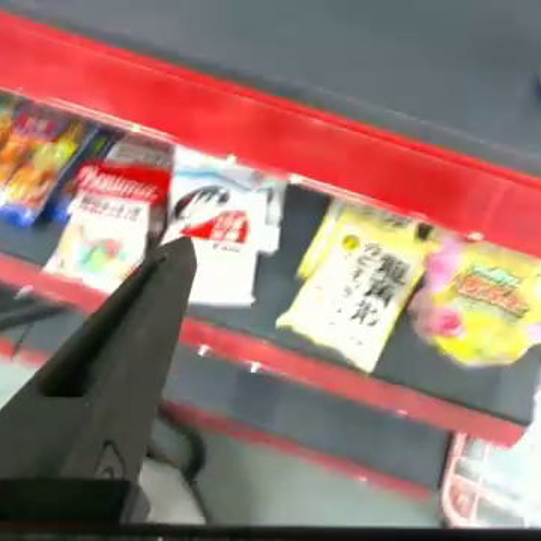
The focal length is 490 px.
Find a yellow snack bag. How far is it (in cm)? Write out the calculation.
Pixel: (362, 280)
Endpoints: (325, 345), (384, 230)
Apparent span = √((384 − 325)² + (345 − 230)²) = 129 px
Physical span ≈ 17.5 cm
Distance from the camera = focal length × physical span ÷ apparent span = 490 × 17.5 ÷ 129 = 66.5 cm
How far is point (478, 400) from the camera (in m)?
0.603
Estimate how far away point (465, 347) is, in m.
0.591
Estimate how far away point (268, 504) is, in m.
0.955
